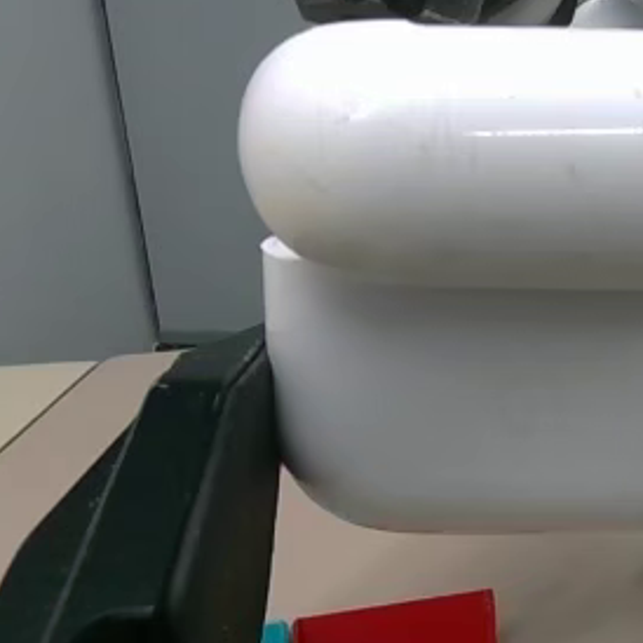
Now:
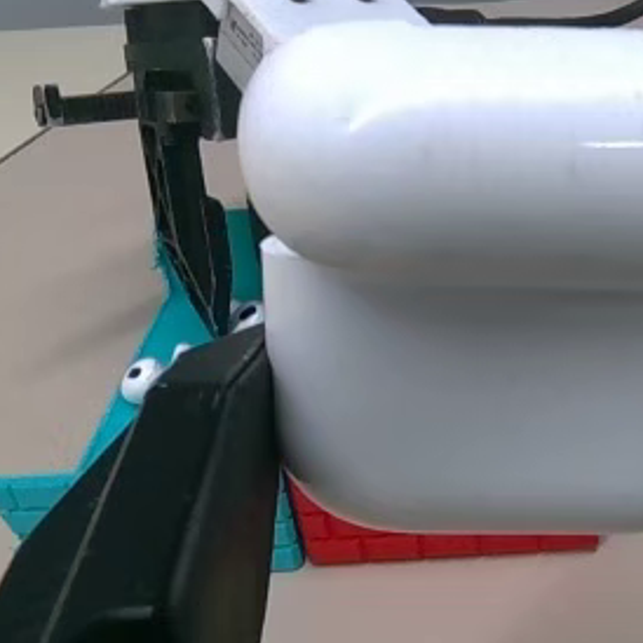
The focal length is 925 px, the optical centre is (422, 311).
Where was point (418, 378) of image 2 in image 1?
moved
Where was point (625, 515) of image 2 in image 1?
on the gripper
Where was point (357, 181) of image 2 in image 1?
moved
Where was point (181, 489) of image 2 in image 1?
on the gripper
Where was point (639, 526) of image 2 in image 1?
on the gripper
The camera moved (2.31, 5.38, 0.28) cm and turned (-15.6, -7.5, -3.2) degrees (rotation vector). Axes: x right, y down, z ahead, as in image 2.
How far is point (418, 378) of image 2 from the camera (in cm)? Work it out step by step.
Same point in image 1: it moved, so can't triangulate
Estimated depth ≈ 8.6 cm
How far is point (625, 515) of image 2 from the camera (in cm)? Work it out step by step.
Same point in image 1: it moves with the camera, so can't triangulate
Estimated depth ≈ 9.0 cm
